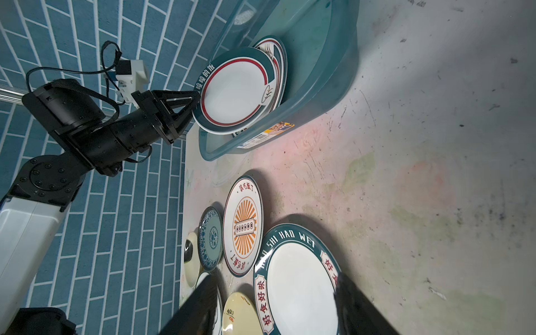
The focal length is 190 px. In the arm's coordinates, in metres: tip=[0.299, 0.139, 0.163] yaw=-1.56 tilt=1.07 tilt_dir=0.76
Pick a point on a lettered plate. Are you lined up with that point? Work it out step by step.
Lettered plate: pixel (298, 284)
Where the gripper would land, going straight down: (391, 252)
Gap right in the image ≈ -0.128 m
Gap up in the image ≈ -0.057 m
Image right, in the arm's axes = (cos(yaw), sin(yaw)) = (cos(-1.56), sin(-1.56)) = (0.011, -1.000)
Image up, in the arm's axes = (-sin(yaw), cos(yaw)) = (1.000, 0.011)
Move = gap right × image right + gap up × image up = -0.128 × (0.011, -1.000) + (-0.057) × (1.000, 0.011) = (-0.058, 0.127) m
New position = tip + move = (0.299, 0.139) + (-0.058, 0.127) = (0.241, 0.266) m
Distance to move = √((-0.058)² + 0.127²) = 0.140 m
Lined up (within 0.02 m)? 0.140 ≥ 0.02, so no
